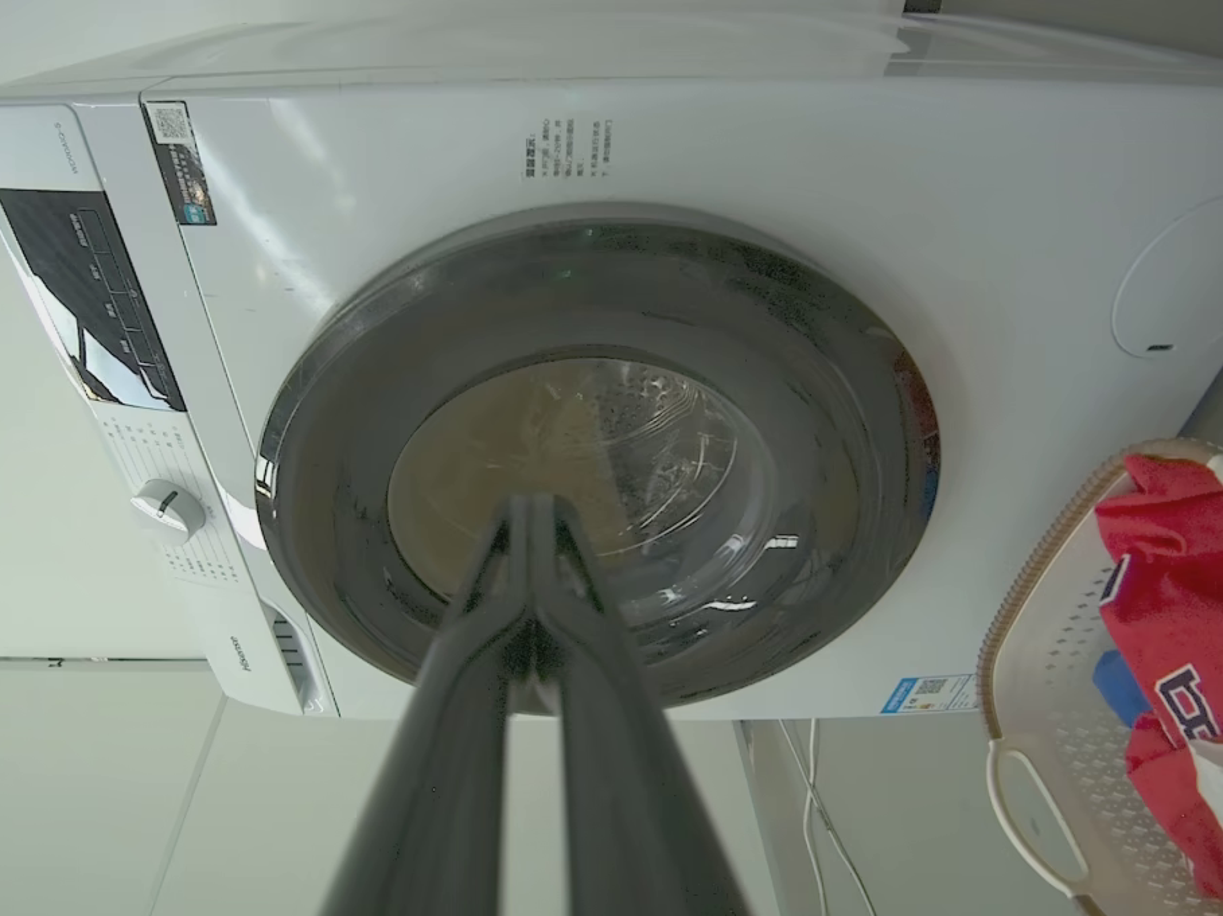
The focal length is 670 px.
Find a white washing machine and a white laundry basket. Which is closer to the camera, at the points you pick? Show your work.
White washing machine: at (764, 277), depth ≈ 36.1 cm
White laundry basket: at (1058, 731), depth ≈ 51.6 cm
Comparison: 36.1 < 51.6
Closer: white washing machine
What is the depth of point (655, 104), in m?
0.34
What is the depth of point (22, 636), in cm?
139.6
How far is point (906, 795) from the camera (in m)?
0.92
